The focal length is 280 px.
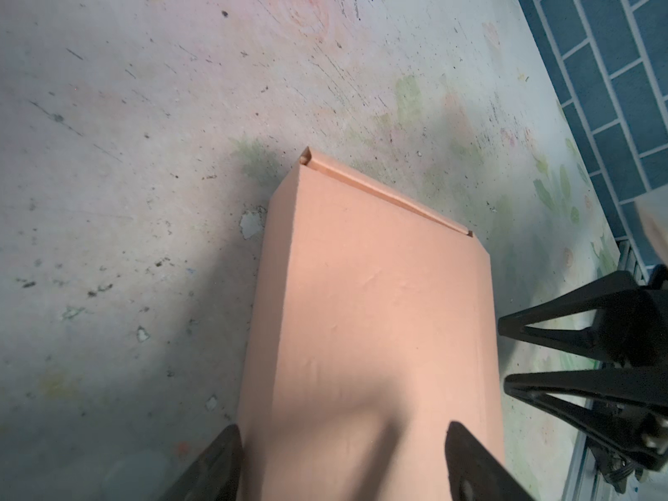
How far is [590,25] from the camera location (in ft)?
1.481

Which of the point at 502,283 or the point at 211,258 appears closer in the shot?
the point at 211,258

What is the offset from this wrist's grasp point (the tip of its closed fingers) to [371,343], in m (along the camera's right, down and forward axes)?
(0.012, -0.025, 0.014)

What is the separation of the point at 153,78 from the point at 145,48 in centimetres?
1.3

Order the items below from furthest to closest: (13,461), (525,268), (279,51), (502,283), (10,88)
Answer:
1. (525,268)
2. (502,283)
3. (279,51)
4. (10,88)
5. (13,461)

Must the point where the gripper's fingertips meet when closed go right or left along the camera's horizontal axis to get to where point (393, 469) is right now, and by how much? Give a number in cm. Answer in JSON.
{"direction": "right", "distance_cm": 2.0}

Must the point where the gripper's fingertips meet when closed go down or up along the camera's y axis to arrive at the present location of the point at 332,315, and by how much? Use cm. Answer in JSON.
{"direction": "up", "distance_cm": 3.6}

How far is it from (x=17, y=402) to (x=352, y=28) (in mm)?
257

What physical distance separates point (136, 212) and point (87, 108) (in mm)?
41

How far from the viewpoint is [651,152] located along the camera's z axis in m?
0.451

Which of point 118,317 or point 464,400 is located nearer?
point 118,317

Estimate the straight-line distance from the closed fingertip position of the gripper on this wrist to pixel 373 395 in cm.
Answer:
1.7

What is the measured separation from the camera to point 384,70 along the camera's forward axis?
224 mm

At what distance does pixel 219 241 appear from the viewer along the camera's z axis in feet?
0.421

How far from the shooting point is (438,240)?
141mm

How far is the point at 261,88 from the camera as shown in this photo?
0.526 ft

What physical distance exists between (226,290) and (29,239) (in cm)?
6.4

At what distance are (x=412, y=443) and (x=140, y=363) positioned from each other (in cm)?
10.6

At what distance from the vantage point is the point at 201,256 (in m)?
0.123

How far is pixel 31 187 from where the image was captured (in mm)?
101

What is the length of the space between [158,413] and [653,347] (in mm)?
249

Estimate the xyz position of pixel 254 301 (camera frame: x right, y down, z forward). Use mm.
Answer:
(-37, 23, 129)

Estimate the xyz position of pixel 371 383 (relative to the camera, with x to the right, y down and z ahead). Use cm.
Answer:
(1.4, 4.6, 9.8)

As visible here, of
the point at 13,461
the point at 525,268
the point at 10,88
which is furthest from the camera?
the point at 525,268

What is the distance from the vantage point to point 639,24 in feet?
1.370

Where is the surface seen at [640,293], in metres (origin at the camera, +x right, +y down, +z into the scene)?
(0.185, 0.024, 0.163)

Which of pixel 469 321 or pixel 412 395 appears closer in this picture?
pixel 412 395
